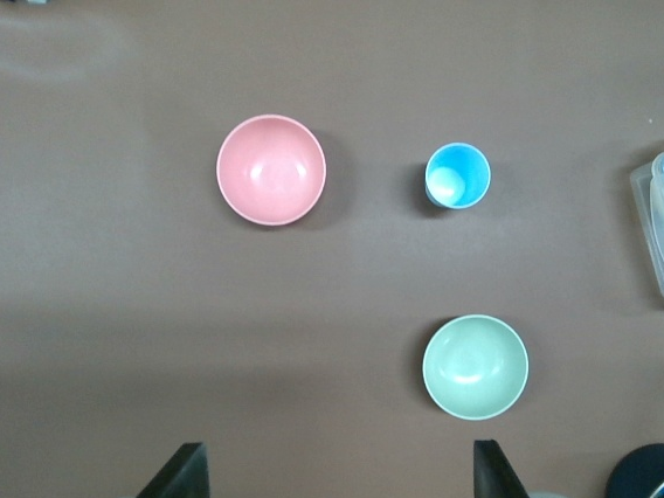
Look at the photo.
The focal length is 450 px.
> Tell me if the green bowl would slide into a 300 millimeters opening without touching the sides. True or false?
true
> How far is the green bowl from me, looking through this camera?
about 612 millimeters
